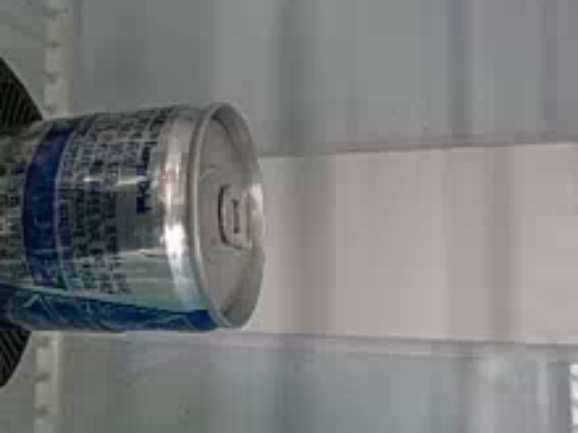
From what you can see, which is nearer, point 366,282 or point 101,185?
point 101,185

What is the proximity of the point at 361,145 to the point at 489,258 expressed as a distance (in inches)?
3.06

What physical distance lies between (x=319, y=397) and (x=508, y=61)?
0.178m

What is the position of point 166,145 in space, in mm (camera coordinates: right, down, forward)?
(-26, -15, 119)

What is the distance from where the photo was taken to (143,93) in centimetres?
30.3

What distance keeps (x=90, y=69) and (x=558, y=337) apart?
263 mm

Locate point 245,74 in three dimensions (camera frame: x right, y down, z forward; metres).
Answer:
(-0.023, -0.073, 0.294)

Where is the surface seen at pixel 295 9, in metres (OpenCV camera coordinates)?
(0.002, -0.105, 0.292)

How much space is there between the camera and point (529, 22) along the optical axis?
27.0cm

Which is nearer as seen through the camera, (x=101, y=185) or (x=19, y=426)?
(x=101, y=185)

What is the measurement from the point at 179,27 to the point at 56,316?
0.216m

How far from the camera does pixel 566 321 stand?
24.3 centimetres

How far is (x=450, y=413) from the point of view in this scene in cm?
26.6

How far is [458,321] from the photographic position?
0.825ft

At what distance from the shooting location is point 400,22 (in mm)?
282

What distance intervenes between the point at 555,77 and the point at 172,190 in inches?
8.38

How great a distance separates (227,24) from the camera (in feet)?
0.978

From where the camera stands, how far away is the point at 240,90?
294 mm

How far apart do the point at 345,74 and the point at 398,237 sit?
3.36 inches

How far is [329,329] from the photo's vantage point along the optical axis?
26.3cm
